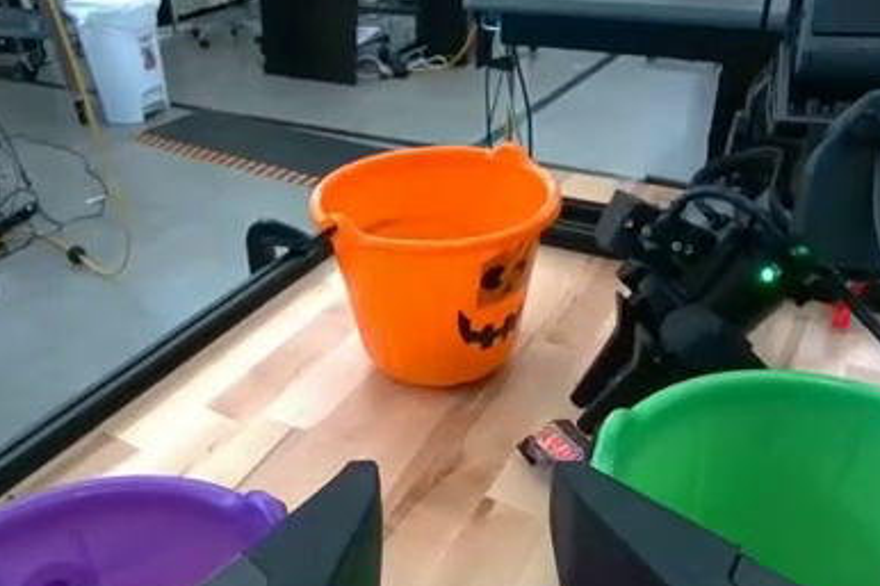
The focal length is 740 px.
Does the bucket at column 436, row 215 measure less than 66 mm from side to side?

no

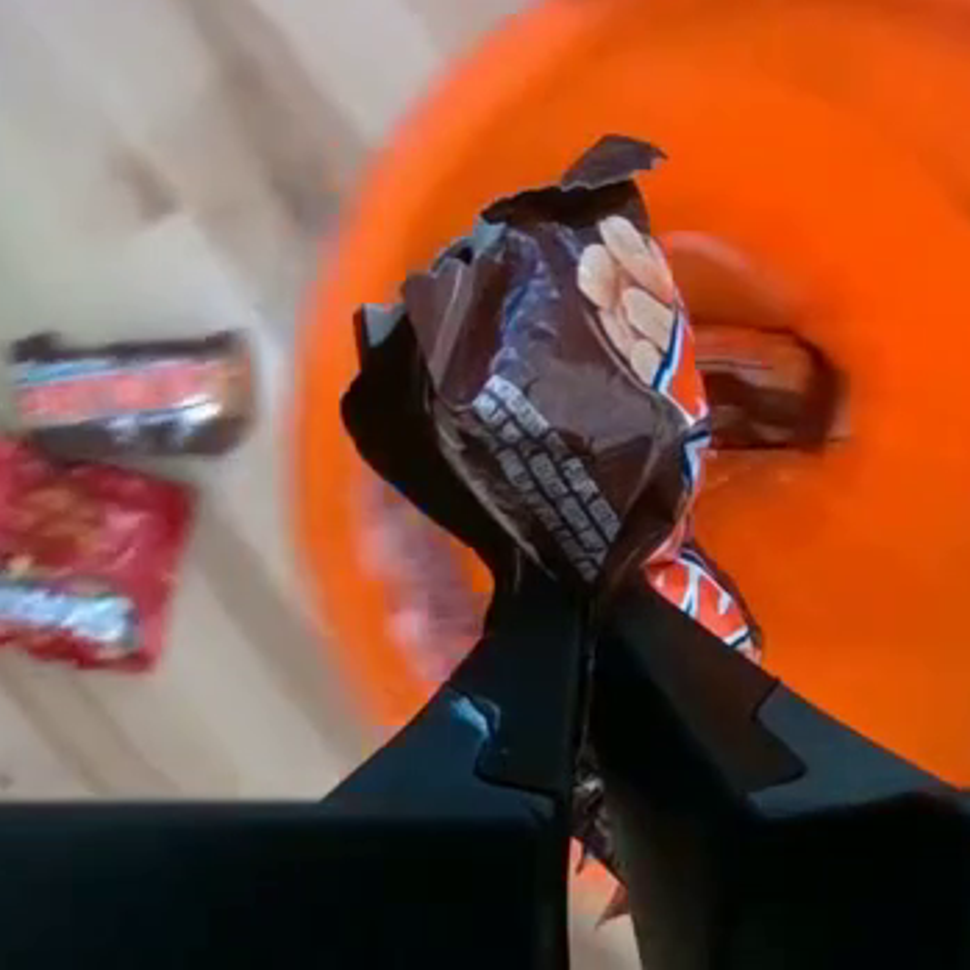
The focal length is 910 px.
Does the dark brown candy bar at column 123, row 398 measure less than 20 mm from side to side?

no

